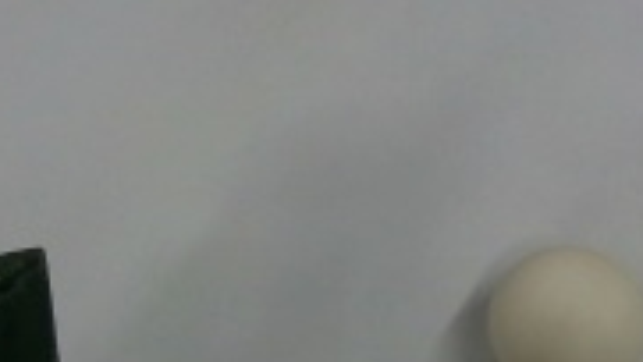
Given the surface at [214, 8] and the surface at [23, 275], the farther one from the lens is the surface at [214, 8].
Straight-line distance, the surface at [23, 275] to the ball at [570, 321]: 0.135 metres.
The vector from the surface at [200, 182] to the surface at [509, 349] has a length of 0.116 metres.
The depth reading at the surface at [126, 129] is 0.269 metres.
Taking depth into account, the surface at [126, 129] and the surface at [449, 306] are 0.126 metres apart.
